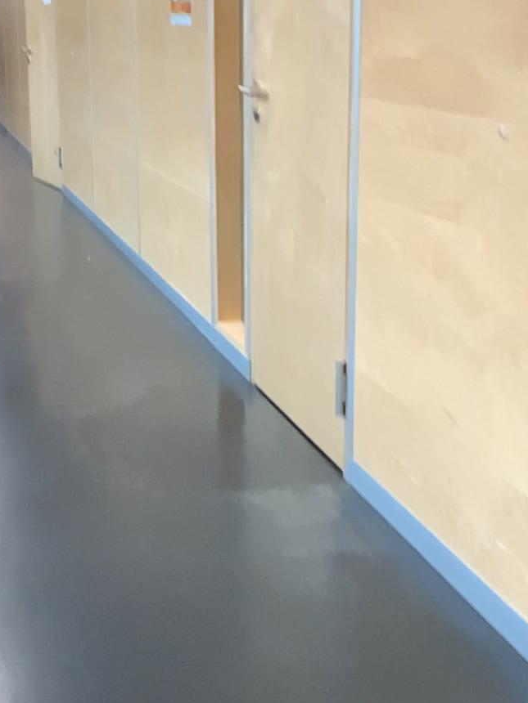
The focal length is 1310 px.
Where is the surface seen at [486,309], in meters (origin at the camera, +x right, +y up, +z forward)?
(0.47, 0.09, 2.82)

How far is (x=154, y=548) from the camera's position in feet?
10.8

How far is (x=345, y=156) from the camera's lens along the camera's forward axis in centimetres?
360

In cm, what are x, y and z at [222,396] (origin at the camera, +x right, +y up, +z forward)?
(-15, -16, 465)

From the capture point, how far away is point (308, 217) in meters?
3.95

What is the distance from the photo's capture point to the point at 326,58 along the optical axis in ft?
12.0

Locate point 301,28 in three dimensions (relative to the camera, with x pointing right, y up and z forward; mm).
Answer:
(113, 973, 3927)

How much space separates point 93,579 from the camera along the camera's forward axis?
3092mm

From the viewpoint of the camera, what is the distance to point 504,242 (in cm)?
271

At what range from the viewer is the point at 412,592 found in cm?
307

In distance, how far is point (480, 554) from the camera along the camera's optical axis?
2.93 metres

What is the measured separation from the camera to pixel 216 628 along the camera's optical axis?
9.38ft
